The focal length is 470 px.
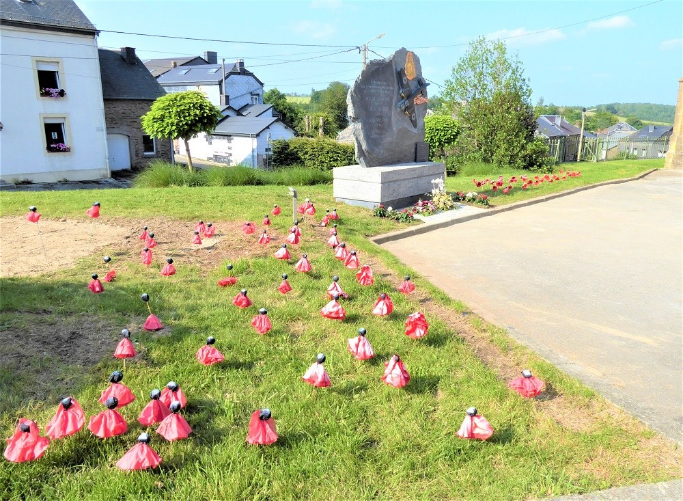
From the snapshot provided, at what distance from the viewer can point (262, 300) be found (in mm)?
4871

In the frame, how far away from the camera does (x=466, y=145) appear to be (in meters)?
22.6

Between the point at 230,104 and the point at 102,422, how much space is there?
4619 cm

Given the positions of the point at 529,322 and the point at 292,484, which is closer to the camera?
the point at 292,484

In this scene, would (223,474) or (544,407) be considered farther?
(544,407)

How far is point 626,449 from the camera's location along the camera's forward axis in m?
2.89

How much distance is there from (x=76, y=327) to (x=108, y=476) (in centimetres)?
194

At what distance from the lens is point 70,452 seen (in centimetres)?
264

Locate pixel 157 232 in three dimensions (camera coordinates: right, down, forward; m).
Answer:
(-2.75, -0.27, 7.08)

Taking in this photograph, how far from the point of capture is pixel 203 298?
483 centimetres

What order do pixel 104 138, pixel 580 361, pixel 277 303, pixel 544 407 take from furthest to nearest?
pixel 104 138 > pixel 277 303 > pixel 580 361 > pixel 544 407

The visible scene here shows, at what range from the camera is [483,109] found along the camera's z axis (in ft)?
71.2

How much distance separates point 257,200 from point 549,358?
6825 millimetres

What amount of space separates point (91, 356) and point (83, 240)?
3.46 meters

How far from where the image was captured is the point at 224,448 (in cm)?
273

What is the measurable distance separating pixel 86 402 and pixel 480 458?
251cm

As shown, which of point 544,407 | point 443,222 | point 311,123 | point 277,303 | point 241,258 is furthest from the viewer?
point 311,123

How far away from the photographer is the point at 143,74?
2767 centimetres

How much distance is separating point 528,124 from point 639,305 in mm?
18028

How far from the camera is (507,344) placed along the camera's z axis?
4219 mm

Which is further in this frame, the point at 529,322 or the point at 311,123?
the point at 311,123

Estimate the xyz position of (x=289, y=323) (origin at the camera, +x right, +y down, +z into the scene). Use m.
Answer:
(-0.49, 0.68, 4.41)

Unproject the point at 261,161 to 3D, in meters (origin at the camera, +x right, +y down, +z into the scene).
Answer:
(-5.61, -6.26, 33.44)
